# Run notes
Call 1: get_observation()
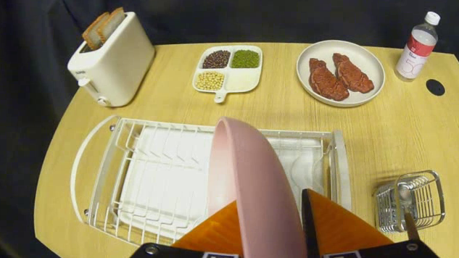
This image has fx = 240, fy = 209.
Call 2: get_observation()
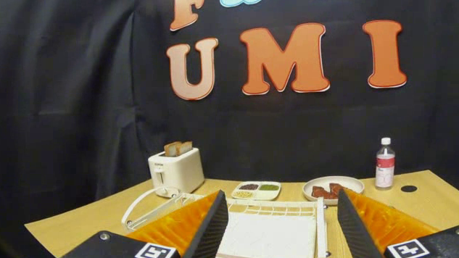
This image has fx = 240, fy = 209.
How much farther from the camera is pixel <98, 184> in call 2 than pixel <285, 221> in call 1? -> 35.2 in
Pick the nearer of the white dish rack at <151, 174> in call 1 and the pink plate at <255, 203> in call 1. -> the pink plate
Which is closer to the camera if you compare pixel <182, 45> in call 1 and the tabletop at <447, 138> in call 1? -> the tabletop at <447, 138> in call 1
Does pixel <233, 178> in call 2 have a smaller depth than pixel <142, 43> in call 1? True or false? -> false
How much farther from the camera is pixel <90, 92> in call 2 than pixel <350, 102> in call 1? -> 24.1 in
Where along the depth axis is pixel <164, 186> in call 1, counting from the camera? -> 15.2 in
